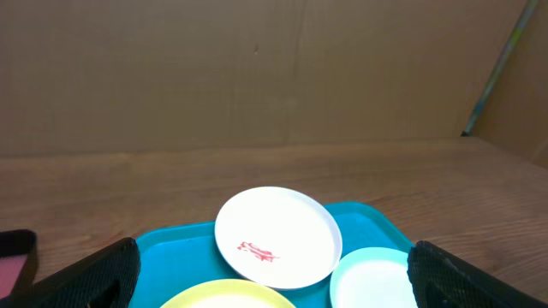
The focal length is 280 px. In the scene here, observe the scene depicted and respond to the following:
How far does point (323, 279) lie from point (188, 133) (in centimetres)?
43.1

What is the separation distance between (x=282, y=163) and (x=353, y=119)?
26.4 centimetres

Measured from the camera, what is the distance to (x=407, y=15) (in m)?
0.67

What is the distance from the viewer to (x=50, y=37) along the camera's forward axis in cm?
47.9

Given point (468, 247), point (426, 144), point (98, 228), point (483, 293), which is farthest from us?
point (426, 144)

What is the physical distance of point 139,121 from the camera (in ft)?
1.94

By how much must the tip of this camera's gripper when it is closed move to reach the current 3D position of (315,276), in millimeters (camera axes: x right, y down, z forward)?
(55, 128, 271)

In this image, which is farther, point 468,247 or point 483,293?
point 468,247

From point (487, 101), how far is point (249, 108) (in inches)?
29.34

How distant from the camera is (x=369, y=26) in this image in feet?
2.16

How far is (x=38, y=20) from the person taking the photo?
18.27 inches

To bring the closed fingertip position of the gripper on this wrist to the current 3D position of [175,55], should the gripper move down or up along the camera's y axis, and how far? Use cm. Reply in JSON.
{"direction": "up", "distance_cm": 23.3}

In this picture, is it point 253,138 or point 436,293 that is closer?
point 436,293

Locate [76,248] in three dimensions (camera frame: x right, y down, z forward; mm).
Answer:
(-268, 127, 373)

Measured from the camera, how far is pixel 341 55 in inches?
26.35

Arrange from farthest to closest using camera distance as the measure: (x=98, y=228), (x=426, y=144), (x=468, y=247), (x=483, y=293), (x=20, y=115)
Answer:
(x=426, y=144)
(x=20, y=115)
(x=468, y=247)
(x=98, y=228)
(x=483, y=293)

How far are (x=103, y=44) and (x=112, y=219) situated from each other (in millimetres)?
321

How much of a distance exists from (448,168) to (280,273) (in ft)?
1.91

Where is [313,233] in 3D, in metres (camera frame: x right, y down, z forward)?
(0.061, 0.123, 0.434)

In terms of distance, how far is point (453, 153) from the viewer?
808 mm

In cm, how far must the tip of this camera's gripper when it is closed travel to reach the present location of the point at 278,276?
29.4

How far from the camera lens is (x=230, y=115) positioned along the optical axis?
0.65 meters

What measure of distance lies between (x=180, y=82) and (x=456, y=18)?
0.71 m

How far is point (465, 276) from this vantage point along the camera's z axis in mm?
69

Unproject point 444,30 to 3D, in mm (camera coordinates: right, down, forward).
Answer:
(447, -326, 723)

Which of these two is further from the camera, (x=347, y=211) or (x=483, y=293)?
(x=347, y=211)

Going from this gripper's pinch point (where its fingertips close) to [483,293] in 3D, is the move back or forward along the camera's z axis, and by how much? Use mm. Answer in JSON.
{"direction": "back", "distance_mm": 32}
